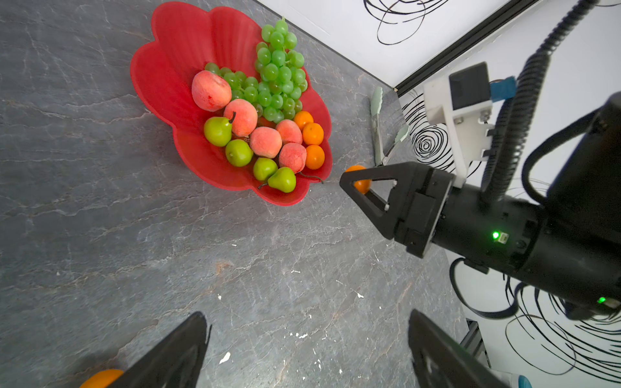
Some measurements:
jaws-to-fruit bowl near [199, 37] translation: Left by 132 millimetres; up by 131 millimetres; forward by 256 millimetres.
